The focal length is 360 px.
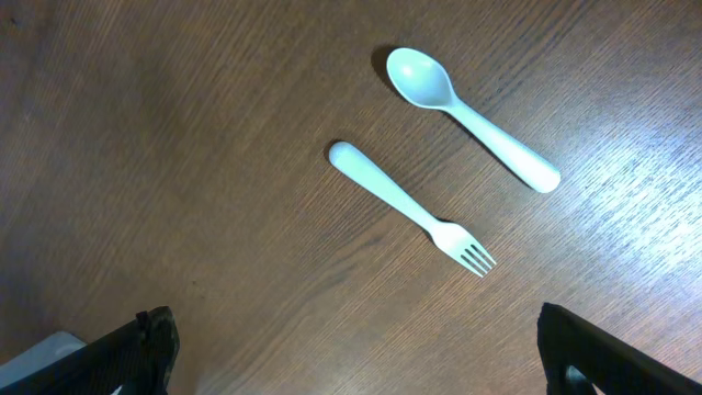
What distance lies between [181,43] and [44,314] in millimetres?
318

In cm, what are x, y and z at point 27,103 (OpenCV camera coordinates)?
(-27.7, -8.0, 30.6)

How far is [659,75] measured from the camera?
0.825 feet

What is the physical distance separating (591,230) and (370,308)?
0.644 ft

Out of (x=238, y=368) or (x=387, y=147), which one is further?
(x=238, y=368)

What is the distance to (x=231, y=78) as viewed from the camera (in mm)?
282

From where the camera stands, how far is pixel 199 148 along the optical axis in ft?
0.99

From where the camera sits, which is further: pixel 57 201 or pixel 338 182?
pixel 57 201

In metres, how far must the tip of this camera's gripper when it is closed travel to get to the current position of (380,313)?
0.24

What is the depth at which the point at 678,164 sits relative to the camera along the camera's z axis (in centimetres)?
26.6

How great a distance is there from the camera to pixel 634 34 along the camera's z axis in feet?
0.81

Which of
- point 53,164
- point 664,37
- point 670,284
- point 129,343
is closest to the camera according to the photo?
point 129,343

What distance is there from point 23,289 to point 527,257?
1.602 ft

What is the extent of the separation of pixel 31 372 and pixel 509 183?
0.44m

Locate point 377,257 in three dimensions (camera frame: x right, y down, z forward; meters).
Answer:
(0.026, 0.053, 0.310)

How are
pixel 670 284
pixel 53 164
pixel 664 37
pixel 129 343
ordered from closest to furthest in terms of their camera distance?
1. pixel 129 343
2. pixel 664 37
3. pixel 670 284
4. pixel 53 164

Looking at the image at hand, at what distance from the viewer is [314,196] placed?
0.30 metres

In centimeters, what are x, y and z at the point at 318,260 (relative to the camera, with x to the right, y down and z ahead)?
(-2.6, 5.7, 31.7)

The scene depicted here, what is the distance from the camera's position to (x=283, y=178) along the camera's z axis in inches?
11.81

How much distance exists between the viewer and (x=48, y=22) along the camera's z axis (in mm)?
285

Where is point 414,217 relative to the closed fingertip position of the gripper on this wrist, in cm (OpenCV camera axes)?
(5.4, -1.7, 19.6)

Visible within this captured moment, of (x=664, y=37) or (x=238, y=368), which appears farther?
(x=238, y=368)

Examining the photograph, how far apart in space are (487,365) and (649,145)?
0.23 meters

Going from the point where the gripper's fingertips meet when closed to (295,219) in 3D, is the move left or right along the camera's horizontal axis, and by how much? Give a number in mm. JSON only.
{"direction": "left", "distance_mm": 45}

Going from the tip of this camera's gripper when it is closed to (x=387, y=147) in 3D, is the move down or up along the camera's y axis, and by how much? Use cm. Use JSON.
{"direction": "up", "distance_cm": 7.3}

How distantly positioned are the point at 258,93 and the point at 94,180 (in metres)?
0.17

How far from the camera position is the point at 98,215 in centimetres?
32.8
